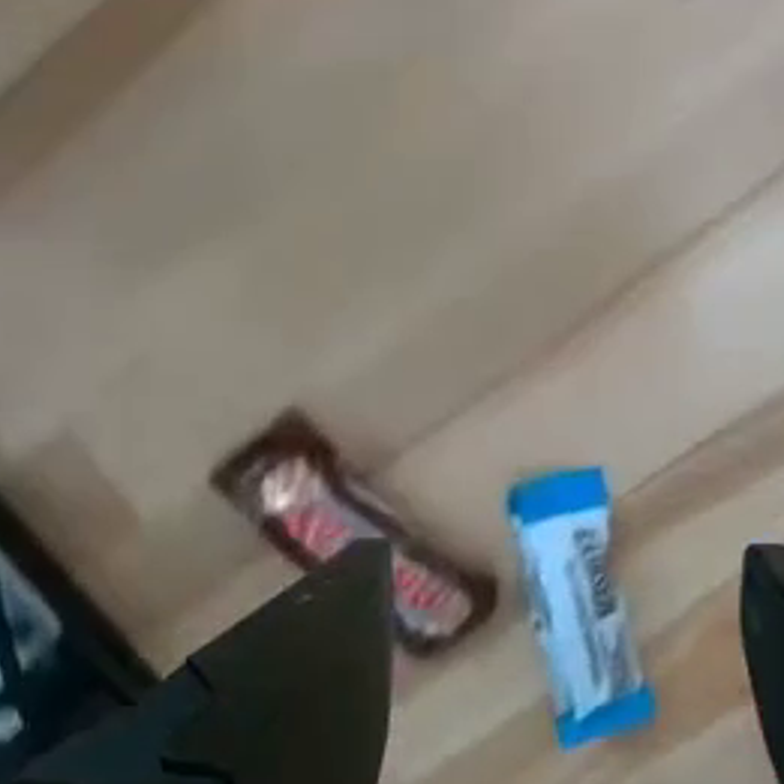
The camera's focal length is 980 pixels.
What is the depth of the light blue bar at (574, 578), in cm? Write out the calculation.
True size ~ 9.2 cm
Edge pixels: (552, 473), (609, 737)
Apparent size = sqrt((609 - 552)**2 + (737 - 473)**2) = 270 px
Distance = focal length * true size / apparent size = 980 * 9.2 / 270 = 33.4 cm
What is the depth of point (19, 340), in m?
0.32
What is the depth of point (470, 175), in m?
0.30
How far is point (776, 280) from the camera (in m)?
0.30
